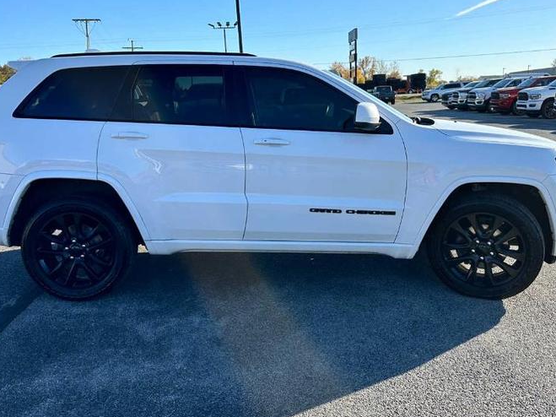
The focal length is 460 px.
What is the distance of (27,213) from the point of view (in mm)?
3774

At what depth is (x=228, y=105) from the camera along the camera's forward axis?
3.53 metres

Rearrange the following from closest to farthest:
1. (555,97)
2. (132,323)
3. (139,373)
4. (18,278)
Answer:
(139,373) → (132,323) → (18,278) → (555,97)

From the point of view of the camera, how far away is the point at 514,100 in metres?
23.7

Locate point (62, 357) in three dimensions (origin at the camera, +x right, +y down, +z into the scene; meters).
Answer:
(-1.41, 0.97, 3.04)

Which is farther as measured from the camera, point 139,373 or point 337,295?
point 337,295

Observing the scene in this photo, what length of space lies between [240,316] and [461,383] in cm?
158

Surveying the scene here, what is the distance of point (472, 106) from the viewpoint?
1085 inches

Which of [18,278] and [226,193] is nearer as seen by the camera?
[226,193]

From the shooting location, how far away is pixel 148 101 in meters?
3.55

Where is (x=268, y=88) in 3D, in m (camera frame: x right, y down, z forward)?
(-0.07, -0.95, 3.57)

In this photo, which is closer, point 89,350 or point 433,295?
point 89,350

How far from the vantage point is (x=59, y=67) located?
360 cm

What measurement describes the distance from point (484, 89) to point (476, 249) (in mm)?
26355

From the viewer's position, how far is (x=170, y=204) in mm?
3552

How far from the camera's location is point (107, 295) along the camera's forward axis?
12.7ft

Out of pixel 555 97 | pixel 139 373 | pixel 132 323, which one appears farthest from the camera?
pixel 555 97

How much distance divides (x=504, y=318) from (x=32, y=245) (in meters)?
3.69

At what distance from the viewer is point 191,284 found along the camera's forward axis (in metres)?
4.09

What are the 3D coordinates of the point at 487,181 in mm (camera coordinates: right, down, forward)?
(1602, -209, 3535)

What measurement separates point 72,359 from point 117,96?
6.33 ft

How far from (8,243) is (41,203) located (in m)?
0.41

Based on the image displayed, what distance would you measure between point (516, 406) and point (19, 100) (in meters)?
3.98
